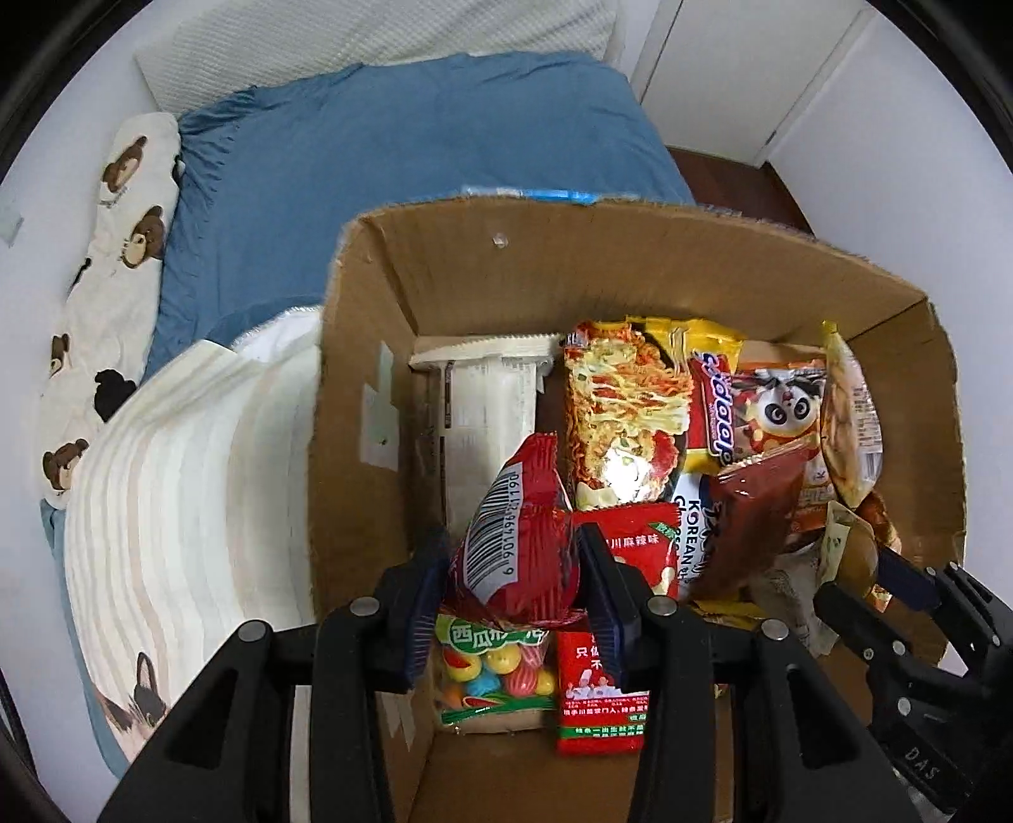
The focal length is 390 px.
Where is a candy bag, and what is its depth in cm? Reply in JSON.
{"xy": [515, 573], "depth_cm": 9.0}
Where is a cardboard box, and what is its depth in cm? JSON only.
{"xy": [469, 264], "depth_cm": 14.0}
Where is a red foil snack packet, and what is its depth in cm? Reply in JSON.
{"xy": [599, 718], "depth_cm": 14.1}
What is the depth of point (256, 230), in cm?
55.9
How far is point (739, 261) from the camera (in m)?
0.133
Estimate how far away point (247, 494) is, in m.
0.165
